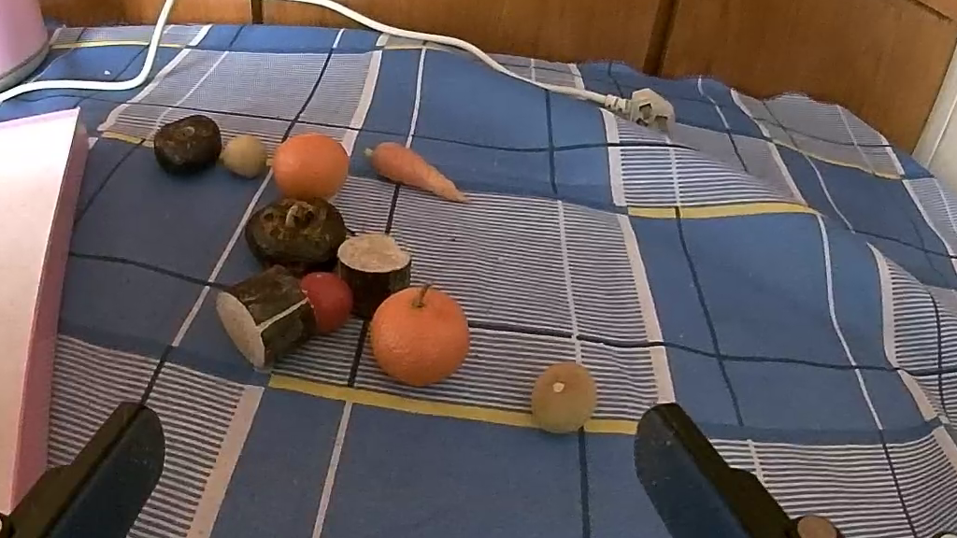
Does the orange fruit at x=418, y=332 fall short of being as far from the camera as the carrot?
yes

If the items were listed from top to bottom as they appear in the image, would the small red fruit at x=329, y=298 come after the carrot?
yes

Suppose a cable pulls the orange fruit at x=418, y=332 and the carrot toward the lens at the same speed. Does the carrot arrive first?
no

